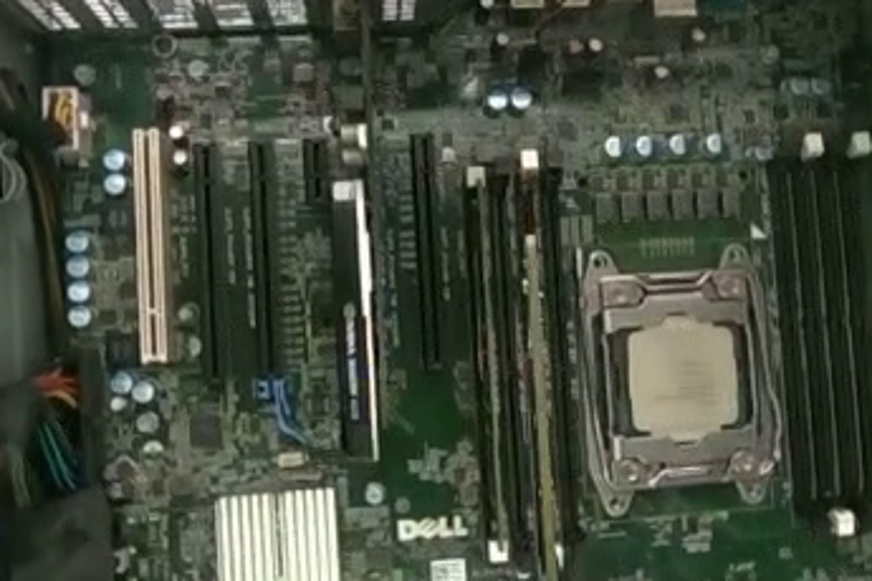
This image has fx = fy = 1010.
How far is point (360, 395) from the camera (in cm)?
31.4
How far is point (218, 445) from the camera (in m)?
0.38
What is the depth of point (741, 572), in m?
0.40
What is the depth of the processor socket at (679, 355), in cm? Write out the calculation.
True size ≈ 8.3 cm
Edge pixels: (676, 273), (684, 485)
Size in the image = sqrt((684 - 676)^2 + (485 - 273)^2) = 212 px
Depth = focal length * true size / size in the image = 1010 * 8.3 / 212 = 39.5 cm
